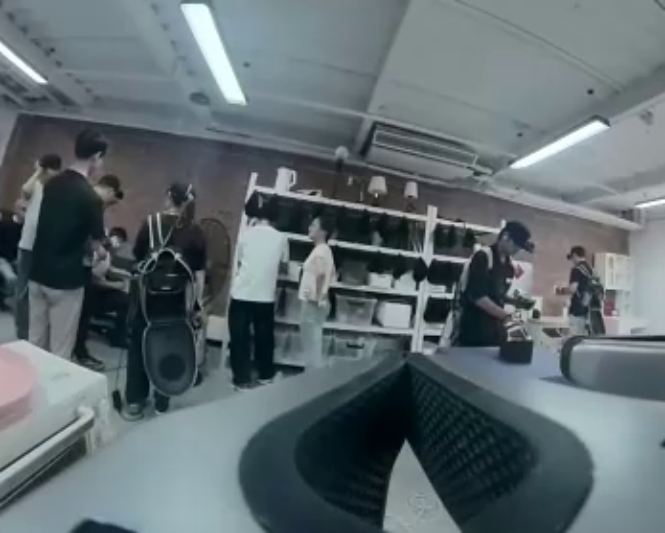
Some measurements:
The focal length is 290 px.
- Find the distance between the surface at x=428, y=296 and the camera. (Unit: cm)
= 321.4
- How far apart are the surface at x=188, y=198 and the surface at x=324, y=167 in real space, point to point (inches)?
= 83.4
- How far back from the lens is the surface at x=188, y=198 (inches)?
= 75.2
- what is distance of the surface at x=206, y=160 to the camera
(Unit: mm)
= 3553
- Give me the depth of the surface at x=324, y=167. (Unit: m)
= 3.651
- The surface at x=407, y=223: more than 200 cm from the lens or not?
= yes
